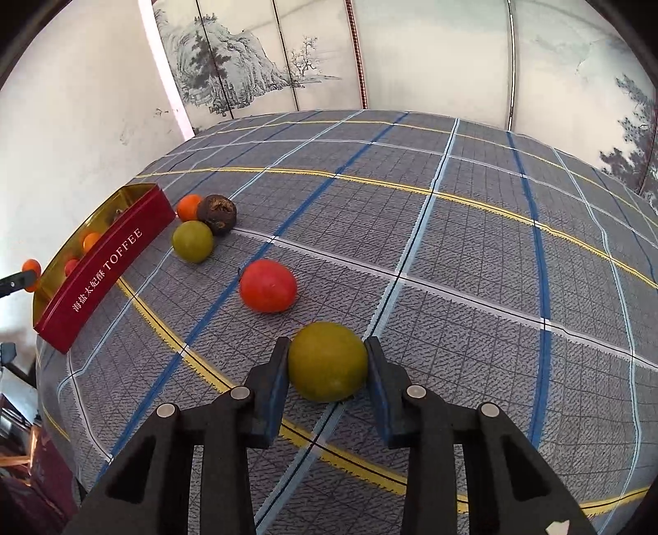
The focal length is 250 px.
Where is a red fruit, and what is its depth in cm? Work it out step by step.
Location: (268, 285)
Endpoints: (239, 284), (297, 288)
Size in pixels = √((297 − 239)² + (288 − 284)²) = 58 px
Physical size ≈ 3.4 cm
Depth = focal length × physical size / size in pixels = 250 × 3.4 / 58 = 14.7 cm
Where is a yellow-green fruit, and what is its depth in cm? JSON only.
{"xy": [327, 361], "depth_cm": 9.6}
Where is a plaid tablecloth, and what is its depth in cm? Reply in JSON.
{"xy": [472, 254], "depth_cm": 15.7}
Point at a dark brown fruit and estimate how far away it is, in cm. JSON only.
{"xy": [216, 214], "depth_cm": 20.1}
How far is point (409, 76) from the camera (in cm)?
56.7
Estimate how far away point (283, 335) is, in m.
0.142
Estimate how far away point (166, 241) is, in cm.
23.6
